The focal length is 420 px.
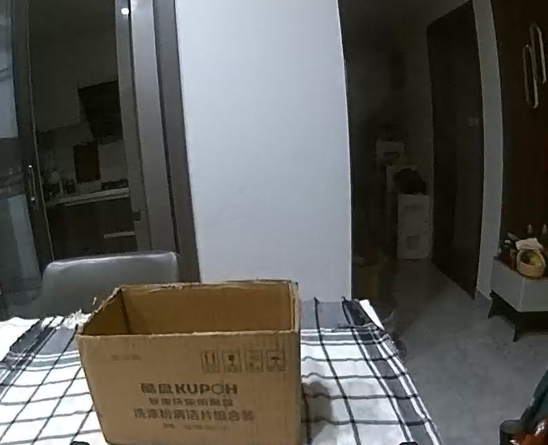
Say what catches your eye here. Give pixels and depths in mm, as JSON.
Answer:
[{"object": "box", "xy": [197, 384], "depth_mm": 395}]

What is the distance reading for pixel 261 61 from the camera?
58.45 inches

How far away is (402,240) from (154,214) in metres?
2.457

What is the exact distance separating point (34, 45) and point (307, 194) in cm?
340.9

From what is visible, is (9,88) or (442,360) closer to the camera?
(9,88)

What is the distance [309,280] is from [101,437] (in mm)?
1260

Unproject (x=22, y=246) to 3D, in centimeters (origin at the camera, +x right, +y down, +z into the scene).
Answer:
(-115.3, 5.4, 171.7)

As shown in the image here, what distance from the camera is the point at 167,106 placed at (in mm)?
1514

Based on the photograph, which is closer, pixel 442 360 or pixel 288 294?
pixel 288 294

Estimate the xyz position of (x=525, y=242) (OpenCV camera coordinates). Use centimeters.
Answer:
(141.0, 3.3, 209.0)

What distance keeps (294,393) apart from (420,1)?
363.8 cm

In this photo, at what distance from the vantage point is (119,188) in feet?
11.684

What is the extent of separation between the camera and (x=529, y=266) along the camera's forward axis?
1.998 meters

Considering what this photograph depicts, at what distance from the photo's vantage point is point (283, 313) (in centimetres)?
52.9

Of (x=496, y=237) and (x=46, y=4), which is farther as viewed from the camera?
(x=46, y=4)

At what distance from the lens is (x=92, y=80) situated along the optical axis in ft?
11.550

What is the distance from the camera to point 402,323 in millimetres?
2386

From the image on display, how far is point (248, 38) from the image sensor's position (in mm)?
1466
